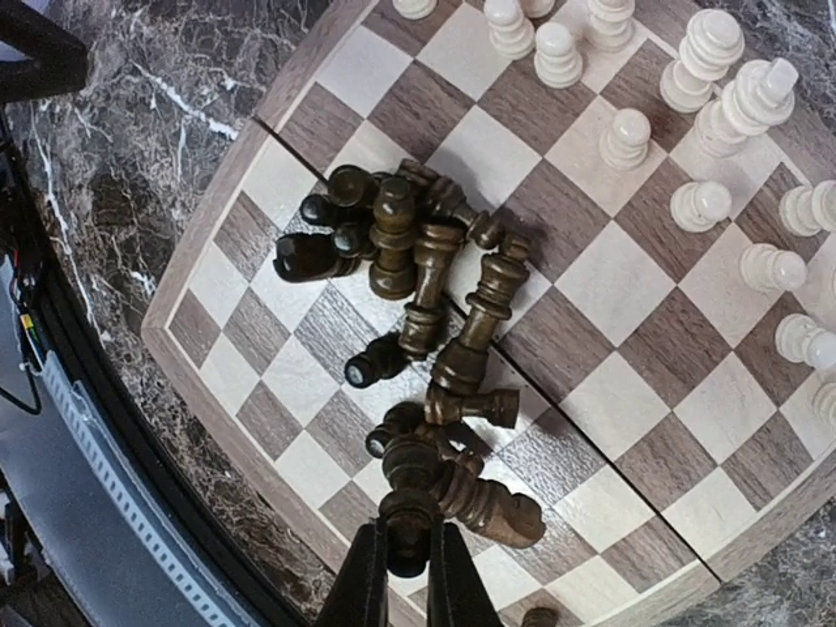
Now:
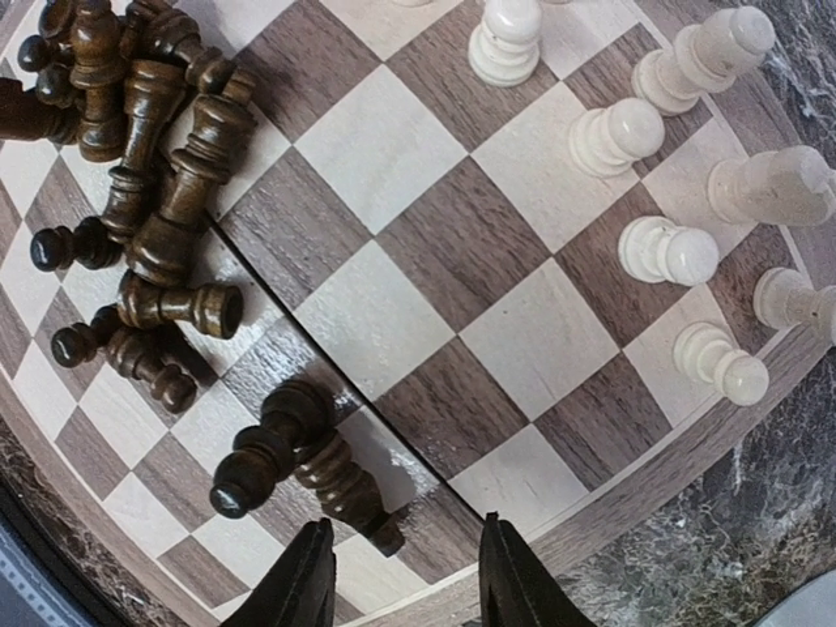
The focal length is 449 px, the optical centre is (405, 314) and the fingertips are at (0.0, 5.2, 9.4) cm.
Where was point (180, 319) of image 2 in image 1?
[475, 416]
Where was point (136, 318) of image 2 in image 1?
[441, 418]
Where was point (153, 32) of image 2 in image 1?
[432, 198]
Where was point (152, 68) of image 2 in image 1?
[439, 231]
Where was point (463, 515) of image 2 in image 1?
[669, 537]
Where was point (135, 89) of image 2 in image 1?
[427, 247]
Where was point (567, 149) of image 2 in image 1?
[739, 272]
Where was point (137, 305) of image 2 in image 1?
[443, 409]
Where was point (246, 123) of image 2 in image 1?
[524, 275]
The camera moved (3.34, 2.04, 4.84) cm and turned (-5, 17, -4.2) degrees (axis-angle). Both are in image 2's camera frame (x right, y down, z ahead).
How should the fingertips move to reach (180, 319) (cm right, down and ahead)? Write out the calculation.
Same point in image 1: (475, 416)
Lens distortion: too large to triangulate
Depth ≈ 10.3 cm
Right of the camera ≈ -5.7 cm
Down from the camera ≈ 0.1 cm
Offset = (right, down, depth) - fingertips = (-5.7, 0.1, 10.3) - (0.0, 5.2, 9.4) = (-5.7, -5.1, 0.9) cm
Between the fingers? no
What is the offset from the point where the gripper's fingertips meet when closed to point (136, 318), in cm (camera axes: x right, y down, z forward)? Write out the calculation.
Same point in image 1: (441, 418)
Lens distortion: too large to triangulate
Depth ≈ 9.9 cm
Right of the camera ≈ -6.8 cm
Down from the camera ≈ 0.1 cm
Offset = (right, down, depth) - fingertips = (-6.8, 0.1, 9.9) - (0.0, 5.2, 9.4) = (-6.8, -5.1, 0.5) cm
Between the fingers? no
